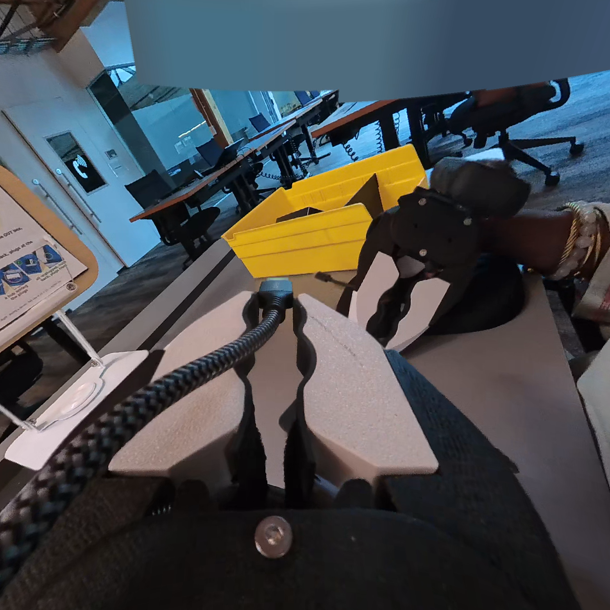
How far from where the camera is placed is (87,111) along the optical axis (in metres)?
4.698

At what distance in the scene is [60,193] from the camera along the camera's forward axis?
4.194 m

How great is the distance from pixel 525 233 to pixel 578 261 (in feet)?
0.158

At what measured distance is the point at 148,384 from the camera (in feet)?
0.251

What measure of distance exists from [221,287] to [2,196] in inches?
14.49

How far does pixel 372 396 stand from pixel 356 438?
0.55 inches

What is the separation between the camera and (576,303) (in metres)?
0.316

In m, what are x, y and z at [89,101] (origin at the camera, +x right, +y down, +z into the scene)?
(-3.366, -3.110, 4.740)

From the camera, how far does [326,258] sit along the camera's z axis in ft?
1.617

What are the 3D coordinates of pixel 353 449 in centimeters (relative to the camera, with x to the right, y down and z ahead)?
(1.0, 3.1, 6.6)

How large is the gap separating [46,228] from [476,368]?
60.6 centimetres

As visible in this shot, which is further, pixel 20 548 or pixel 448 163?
pixel 448 163

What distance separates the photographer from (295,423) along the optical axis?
0.287 metres

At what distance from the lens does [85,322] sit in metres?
3.459

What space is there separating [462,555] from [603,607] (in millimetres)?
175

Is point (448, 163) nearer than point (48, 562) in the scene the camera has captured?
No

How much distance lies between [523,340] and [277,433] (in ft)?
0.738

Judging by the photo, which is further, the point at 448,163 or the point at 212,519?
the point at 448,163

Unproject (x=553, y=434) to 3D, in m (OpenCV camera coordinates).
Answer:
(0.154, 0.083, 0.210)

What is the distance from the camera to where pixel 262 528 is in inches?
1.91

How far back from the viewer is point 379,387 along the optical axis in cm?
8.3
